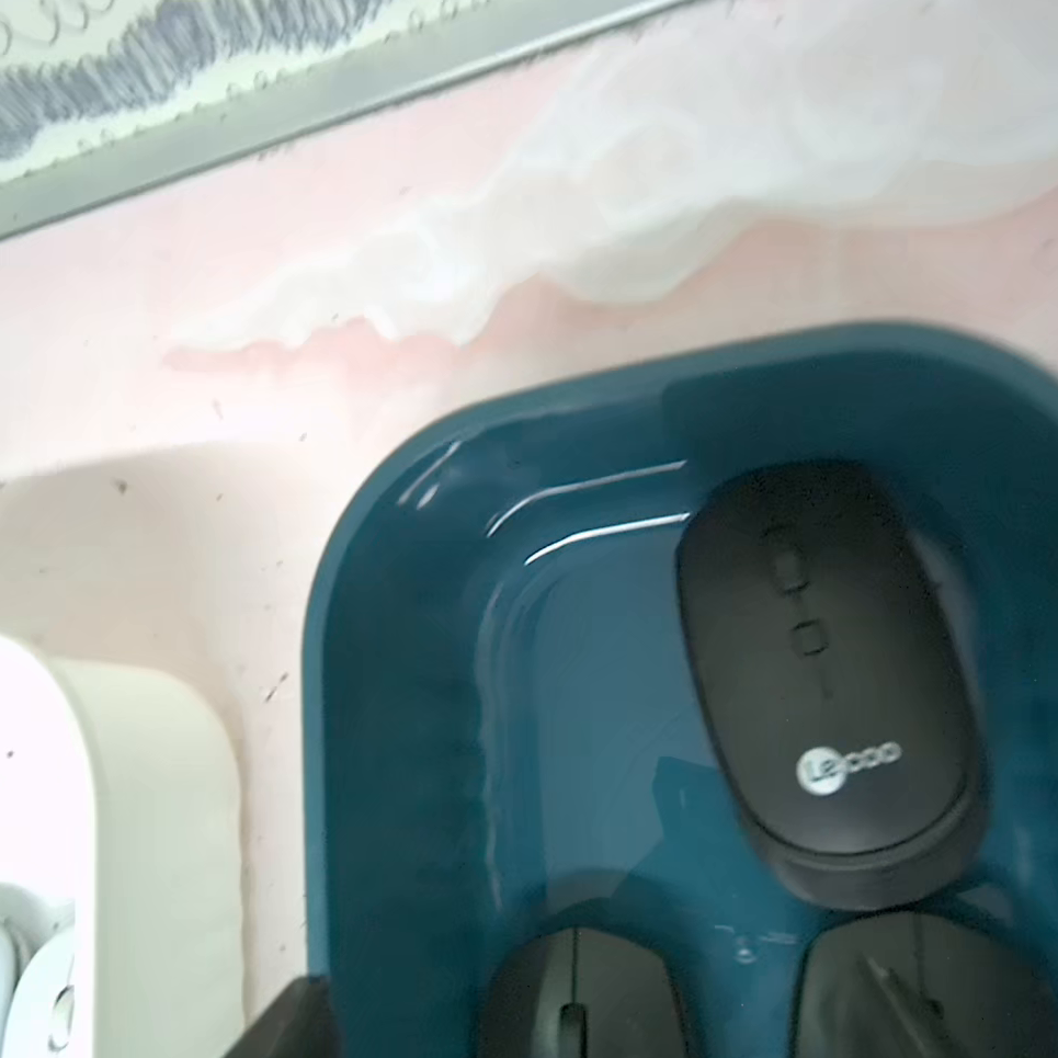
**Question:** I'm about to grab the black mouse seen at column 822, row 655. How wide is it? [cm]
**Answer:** 5.5 cm.

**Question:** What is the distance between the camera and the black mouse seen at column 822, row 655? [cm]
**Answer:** 16.2 cm.

